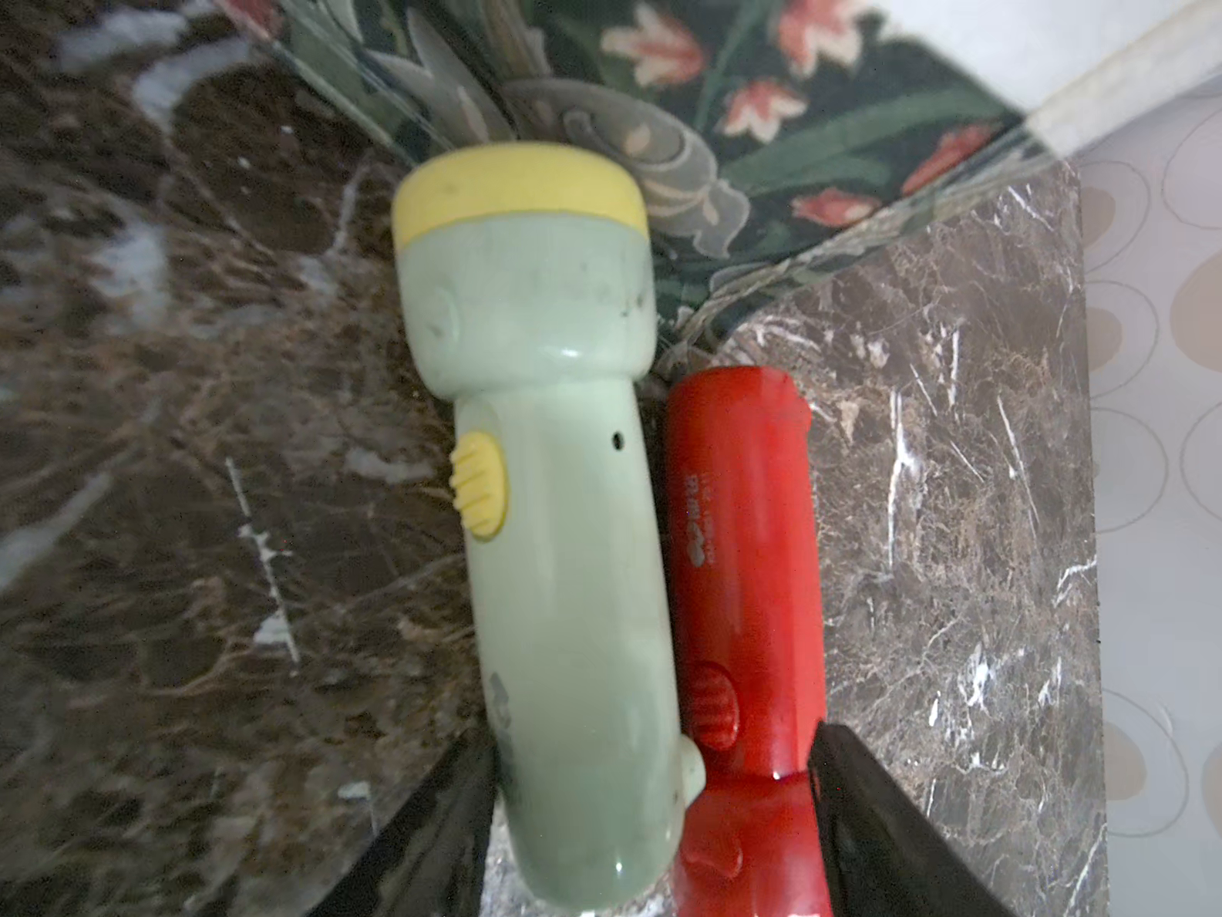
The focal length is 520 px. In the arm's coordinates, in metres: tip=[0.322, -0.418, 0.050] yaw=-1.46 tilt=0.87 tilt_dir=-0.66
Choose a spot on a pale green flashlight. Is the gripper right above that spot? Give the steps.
Pale green flashlight: pixel (558, 522)
Where the gripper would land: (650, 755)
Offset right in the picture ≈ -0.021 m
Offset up in the picture ≈ 0.040 m
Picture right, in the arm's axes = (cos(yaw), sin(yaw)) = (cos(-1.46), sin(-1.46)) = (0.111, -0.994)
Picture up, in the arm's axes = (-sin(yaw), cos(yaw)) = (0.994, 0.111)
Move = offset right × picture right + offset up × picture up = -0.021 × (0.111, -0.994) + 0.040 × (0.994, 0.111) = (0.037, 0.025) m
New position = tip + move = (0.322, -0.418) + (0.037, 0.025) = (0.359, -0.393) m
Length of the move = √(0.037² + 0.025²) = 0.045 m
Lined up (within 0.02 m)? 0.045 ≥ 0.02, so no
